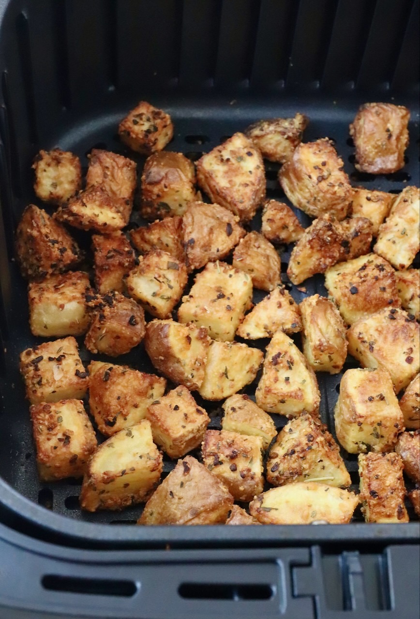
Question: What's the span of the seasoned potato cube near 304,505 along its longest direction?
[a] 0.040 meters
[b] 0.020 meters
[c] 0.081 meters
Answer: a

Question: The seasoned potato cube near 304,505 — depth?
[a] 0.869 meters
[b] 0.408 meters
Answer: b

